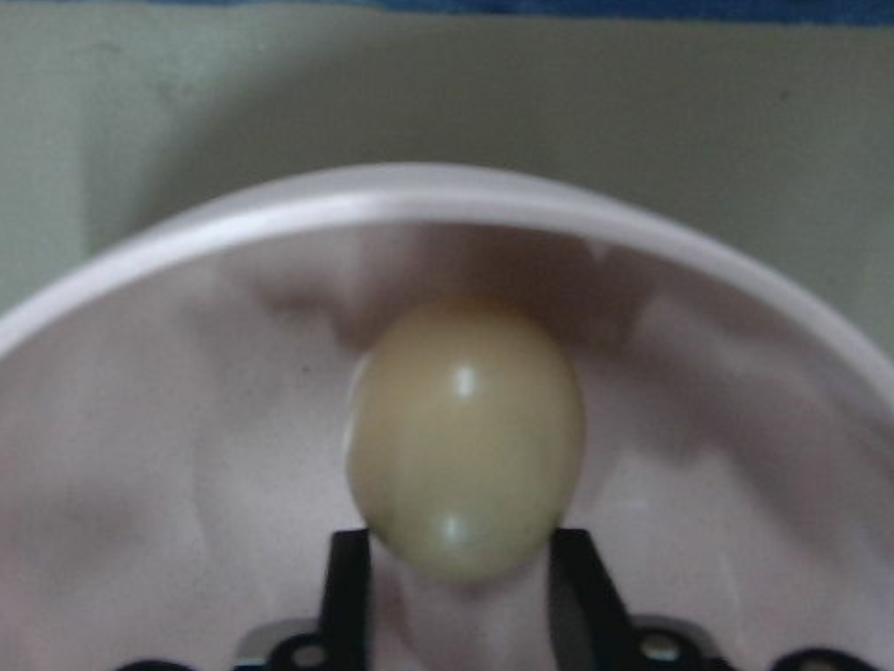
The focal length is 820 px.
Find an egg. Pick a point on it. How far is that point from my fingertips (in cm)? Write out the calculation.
Where the fingertips would meet: at (458, 584), depth ≈ 16.0 cm
Egg: at (467, 432), depth ≈ 13.7 cm
Ahead = object depth − fingertip depth = 13.7 − 16.0 = -2.3 cm
Right of the fingertips ≈ 0.0 cm
Down from the fingertips ≈ -3.4 cm
Distance = √(ahead² + right² + down²) = √((-2.3)² + 0.0² + (-3.4)²) = 4.1 cm
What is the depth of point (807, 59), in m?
0.15
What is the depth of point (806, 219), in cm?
15.9
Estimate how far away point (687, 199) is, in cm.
15.7
